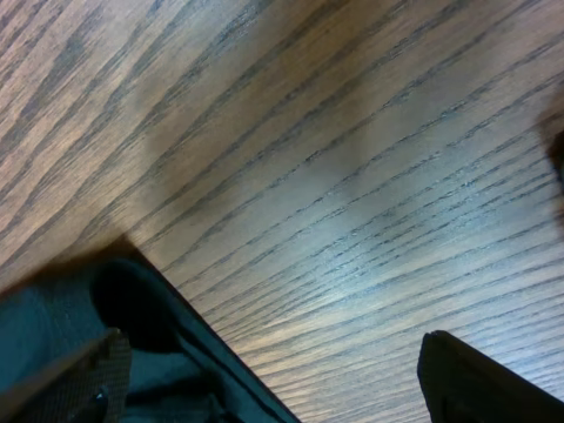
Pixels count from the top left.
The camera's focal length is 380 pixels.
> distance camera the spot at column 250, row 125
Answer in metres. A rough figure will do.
The depth of the spot at column 250, row 125 is 0.11 m.
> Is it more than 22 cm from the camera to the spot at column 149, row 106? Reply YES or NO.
NO
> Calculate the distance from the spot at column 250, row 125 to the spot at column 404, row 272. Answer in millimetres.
A straight line from the spot at column 250, row 125 to the spot at column 404, row 272 would be 76 mm long.
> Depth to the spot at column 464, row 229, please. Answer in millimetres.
From the lens, the spot at column 464, row 229 is about 127 mm away.
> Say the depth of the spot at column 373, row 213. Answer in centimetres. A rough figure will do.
From the viewpoint of this photo, the spot at column 373, row 213 is 13 cm away.
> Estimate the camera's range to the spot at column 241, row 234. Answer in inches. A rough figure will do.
From the viewpoint of this photo, the spot at column 241, row 234 is 5 in away.
